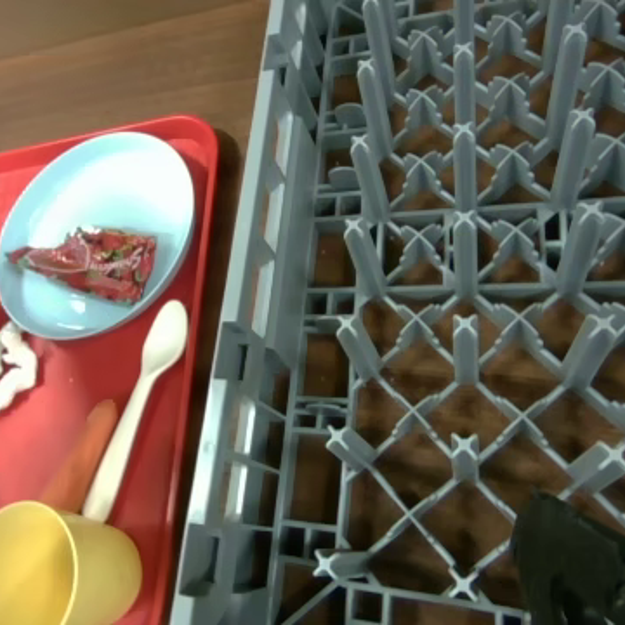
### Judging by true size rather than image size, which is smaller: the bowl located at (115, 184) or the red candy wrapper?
red candy wrapper

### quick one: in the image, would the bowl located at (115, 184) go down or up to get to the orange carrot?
down

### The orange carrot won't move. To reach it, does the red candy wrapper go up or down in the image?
down

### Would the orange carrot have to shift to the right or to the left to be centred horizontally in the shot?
right

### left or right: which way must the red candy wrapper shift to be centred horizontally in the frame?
right

